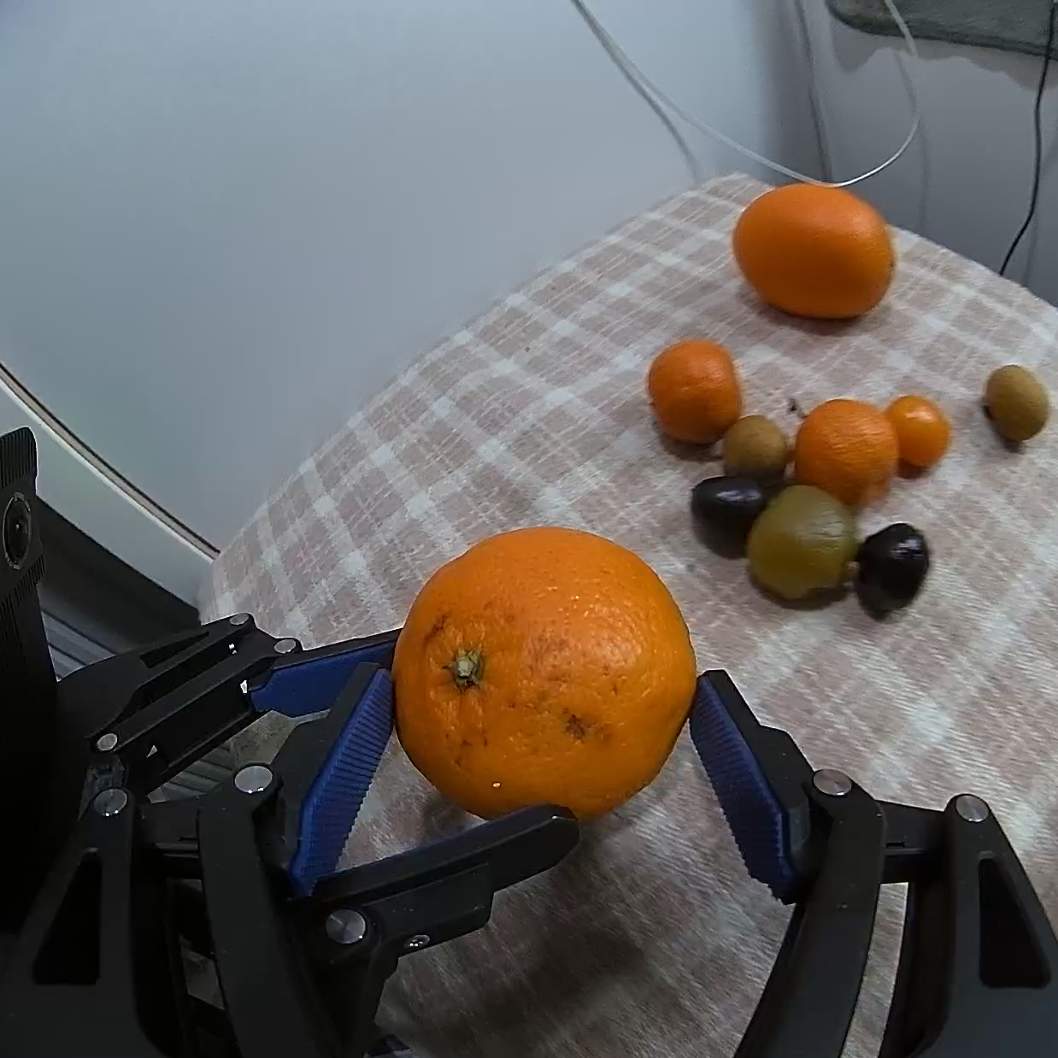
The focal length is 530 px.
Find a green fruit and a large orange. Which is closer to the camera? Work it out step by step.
Green fruit: pixel (801, 545), depth ≈ 13.4 cm
Large orange: pixel (544, 657), depth ≈ 9.7 cm
Comparison: 9.7 < 13.4
Closer to the camera: large orange
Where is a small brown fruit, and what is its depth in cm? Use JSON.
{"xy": [754, 445], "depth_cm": 16.1}
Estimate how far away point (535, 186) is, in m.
0.272
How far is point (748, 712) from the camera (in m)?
0.095
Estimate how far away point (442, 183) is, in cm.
24.3
